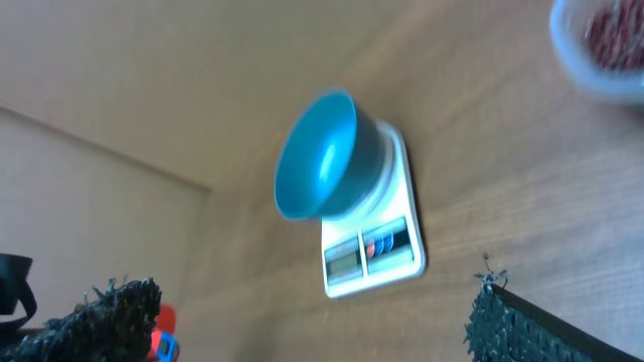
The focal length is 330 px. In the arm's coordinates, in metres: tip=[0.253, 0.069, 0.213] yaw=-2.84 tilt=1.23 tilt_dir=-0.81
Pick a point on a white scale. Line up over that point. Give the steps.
White scale: pixel (372, 240)
Going straight down, the gripper lands at: (587, 352)
Offset right in the picture ~ -0.163 m
Offset up in the picture ~ 0.126 m
Picture right, in the arm's axes = (cos(yaw), sin(yaw)) = (cos(-2.84), sin(-2.84)) = (-0.955, -0.297)
Picture up, in the arm's axes = (-sin(yaw), cos(yaw)) = (0.297, -0.955)
Move = offset right * picture right + offset up * picture up = -0.163 * (-0.955, -0.297) + 0.126 * (0.297, -0.955) = (0.193, -0.072) m
Goal = tip + move = (0.253, 0.069) + (0.193, -0.072) = (0.446, -0.003) m
Distance to move = sqrt(0.193**2 + (-0.072)**2) = 0.206 m
Lined up before moving (within 0.02 m)? 0.206 >= 0.02, so no
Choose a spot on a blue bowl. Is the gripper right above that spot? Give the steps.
Blue bowl: pixel (329, 165)
Going straight down, the gripper lands at: (587, 352)
Offset right in the picture ~ -0.215 m
Offset up in the picture ~ 0.254 m
Picture right, in the arm's axes = (cos(yaw), sin(yaw)) = (cos(-2.84), sin(-2.84)) = (-0.955, -0.297)
Picture up, in the arm's axes = (-sin(yaw), cos(yaw)) = (0.297, -0.955)
Move = offset right * picture right + offset up * picture up = -0.215 * (-0.955, -0.297) + 0.254 * (0.297, -0.955) = (0.281, -0.179) m
Goal = tip + move = (0.253, 0.069) + (0.281, -0.179) = (0.534, -0.110) m
Distance to move = sqrt(0.281**2 + (-0.179)**2) = 0.333 m
Lined up (within 0.02 m)? 0.333 >= 0.02, so no
